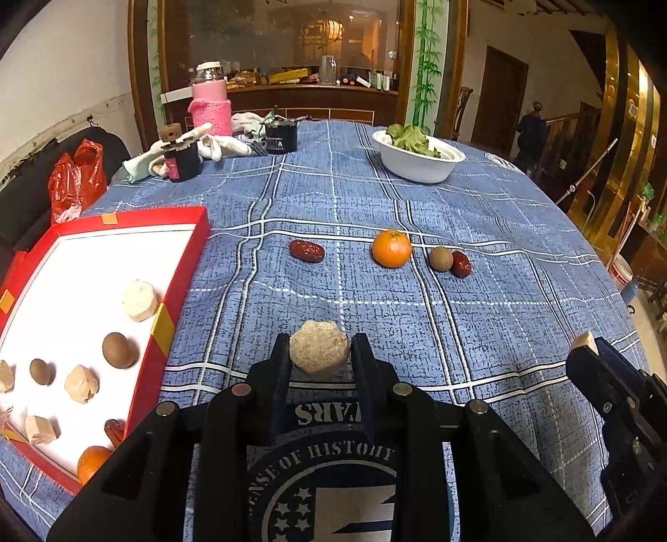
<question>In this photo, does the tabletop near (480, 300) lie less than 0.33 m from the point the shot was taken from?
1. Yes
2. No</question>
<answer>1.</answer>
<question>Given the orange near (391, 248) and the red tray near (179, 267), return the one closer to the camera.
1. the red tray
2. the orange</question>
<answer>1.</answer>
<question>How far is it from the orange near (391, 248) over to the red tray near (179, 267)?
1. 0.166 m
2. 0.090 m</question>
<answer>1.</answer>
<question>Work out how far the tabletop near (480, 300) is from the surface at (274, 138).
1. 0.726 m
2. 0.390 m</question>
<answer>2.</answer>
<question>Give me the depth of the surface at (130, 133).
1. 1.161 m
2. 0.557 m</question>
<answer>1.</answer>
